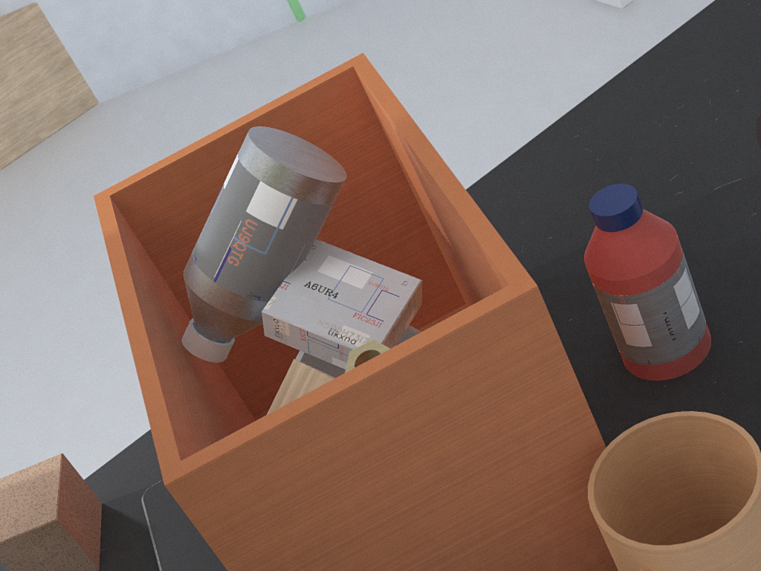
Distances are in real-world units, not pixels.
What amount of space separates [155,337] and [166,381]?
0.049 m

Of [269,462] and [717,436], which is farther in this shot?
[717,436]

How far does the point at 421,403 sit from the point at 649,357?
0.255 meters

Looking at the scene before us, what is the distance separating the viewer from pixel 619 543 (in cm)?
64.6

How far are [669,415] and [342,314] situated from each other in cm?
19.5

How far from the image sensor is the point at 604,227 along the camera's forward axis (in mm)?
809

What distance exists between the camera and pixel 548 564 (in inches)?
29.01

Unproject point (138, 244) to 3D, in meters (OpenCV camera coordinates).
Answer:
(-0.159, -0.027, 0.878)

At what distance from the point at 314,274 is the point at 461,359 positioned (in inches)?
6.66

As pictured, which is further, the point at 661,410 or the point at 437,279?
the point at 437,279

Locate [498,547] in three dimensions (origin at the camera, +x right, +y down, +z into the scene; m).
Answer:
(0.063, 0.141, 0.718)

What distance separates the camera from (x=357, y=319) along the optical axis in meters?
0.767

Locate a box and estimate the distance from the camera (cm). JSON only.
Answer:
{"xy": [340, 305], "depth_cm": 77.4}

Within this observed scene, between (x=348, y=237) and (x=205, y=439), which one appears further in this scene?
(x=348, y=237)

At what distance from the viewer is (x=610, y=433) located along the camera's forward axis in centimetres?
84.9

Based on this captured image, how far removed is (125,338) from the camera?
270.0 centimetres

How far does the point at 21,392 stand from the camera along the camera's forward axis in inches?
106.27

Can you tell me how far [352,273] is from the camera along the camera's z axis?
0.788m
